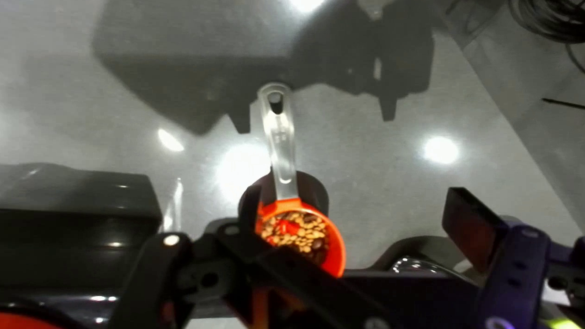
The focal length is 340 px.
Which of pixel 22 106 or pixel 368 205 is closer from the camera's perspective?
pixel 22 106

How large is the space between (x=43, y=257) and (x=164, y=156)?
0.08 meters

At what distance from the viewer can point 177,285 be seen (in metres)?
0.09

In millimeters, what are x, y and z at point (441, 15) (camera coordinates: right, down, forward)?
(96, -96, 218)

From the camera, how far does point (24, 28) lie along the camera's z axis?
6.86 inches

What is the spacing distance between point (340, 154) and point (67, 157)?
16.9 cm

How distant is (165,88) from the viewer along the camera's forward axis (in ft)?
0.65

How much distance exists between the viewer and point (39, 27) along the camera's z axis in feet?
0.57

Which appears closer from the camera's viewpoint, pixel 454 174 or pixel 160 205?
pixel 160 205

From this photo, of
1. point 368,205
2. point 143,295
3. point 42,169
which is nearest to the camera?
point 143,295

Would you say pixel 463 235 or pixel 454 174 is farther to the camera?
pixel 454 174

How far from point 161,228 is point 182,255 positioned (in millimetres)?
135

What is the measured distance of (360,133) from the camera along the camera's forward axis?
0.23 metres

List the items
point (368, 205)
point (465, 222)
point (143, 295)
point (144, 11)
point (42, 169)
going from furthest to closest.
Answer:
point (368, 205) > point (42, 169) > point (144, 11) > point (465, 222) > point (143, 295)

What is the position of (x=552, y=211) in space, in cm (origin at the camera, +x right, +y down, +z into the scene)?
(20.9, 3.8, 27.3)

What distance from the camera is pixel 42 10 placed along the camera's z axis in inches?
6.82

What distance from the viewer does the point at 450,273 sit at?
257 mm

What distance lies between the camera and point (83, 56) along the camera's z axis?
0.18 meters

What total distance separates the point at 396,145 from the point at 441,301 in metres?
0.16

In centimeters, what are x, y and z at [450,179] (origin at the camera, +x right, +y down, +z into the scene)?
(11.7, 1.1, 25.0)

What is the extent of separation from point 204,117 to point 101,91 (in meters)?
0.06

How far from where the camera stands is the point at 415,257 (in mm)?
261

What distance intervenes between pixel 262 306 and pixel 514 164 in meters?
0.24
